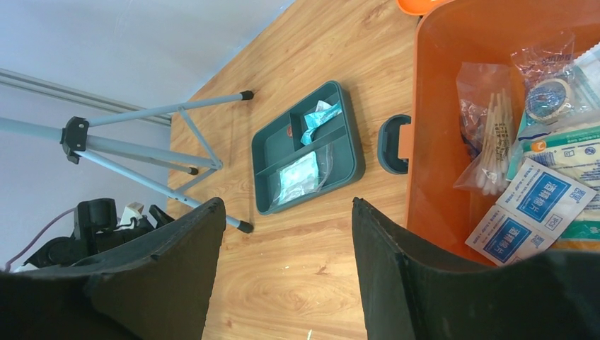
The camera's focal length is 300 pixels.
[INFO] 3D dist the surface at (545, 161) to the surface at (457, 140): 6.8 centimetres
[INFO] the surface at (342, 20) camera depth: 48.4 centimetres
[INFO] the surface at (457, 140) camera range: 28.4 centimetres
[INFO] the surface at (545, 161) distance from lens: 23.9 centimetres
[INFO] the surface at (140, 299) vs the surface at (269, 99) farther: The surface at (269, 99)
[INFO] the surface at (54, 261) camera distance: 50.3 centimetres
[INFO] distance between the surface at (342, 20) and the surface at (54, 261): 61.9 centimetres
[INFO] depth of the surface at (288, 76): 56.4 centimetres
